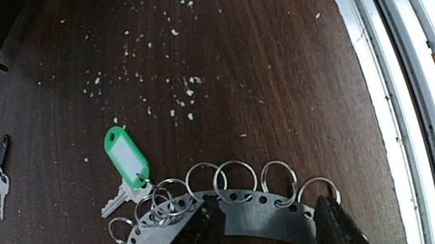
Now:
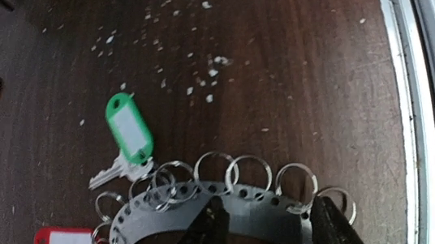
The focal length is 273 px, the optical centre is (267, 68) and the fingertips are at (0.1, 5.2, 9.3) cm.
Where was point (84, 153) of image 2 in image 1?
[92, 187]
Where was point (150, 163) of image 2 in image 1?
[149, 185]
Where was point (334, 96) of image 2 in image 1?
[302, 91]
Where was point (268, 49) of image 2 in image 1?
[234, 61]
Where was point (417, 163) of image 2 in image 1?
[402, 140]
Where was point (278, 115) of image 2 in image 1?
[253, 119]
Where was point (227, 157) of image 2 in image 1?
[213, 166]
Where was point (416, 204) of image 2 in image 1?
[410, 180]
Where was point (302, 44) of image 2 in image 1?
[264, 50]
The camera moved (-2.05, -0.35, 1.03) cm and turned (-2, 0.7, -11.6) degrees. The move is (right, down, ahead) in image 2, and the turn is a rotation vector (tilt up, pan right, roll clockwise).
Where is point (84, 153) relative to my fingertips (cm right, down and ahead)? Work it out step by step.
Match in image 1: (92, 187)
Lens distortion: too large to triangulate
Depth ≈ 14.6 cm
Right of the camera ≈ -12.1 cm
Down from the camera ≈ 5.6 cm
From the fingertips = (right, down, depth) - fingertips = (-12.1, 5.6, 14.6) - (0.1, 5.2, 9.3) = (-12.2, 0.4, 5.3) cm
Between the fingers? no
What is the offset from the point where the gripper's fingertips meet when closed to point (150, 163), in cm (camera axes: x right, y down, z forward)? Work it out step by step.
Match in image 1: (149, 185)
Lens distortion: too large to triangulate
Depth ≈ 13.9 cm
Right of the camera ≈ -6.6 cm
Down from the camera ≈ 5.4 cm
From the fingertips = (right, down, depth) - fingertips = (-6.6, 5.4, 13.9) - (0.1, 5.2, 9.3) = (-6.7, 0.2, 4.6) cm
Between the fingers? no
